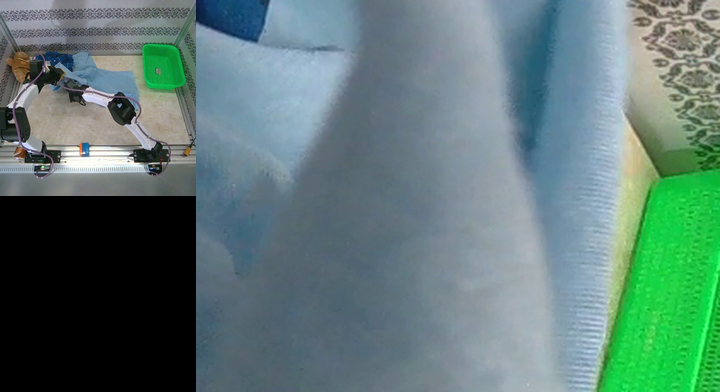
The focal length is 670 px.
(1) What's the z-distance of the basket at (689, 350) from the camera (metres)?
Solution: 0.580
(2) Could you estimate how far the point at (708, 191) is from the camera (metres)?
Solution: 0.654
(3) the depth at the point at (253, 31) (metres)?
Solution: 0.196
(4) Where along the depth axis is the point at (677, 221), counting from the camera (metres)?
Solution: 0.665
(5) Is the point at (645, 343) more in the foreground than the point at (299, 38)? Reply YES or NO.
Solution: NO.
